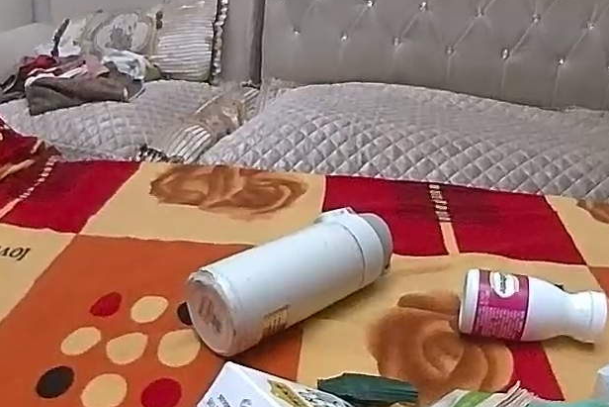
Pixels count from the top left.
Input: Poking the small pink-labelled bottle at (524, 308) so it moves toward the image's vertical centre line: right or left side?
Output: right
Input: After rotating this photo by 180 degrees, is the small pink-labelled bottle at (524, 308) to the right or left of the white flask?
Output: left
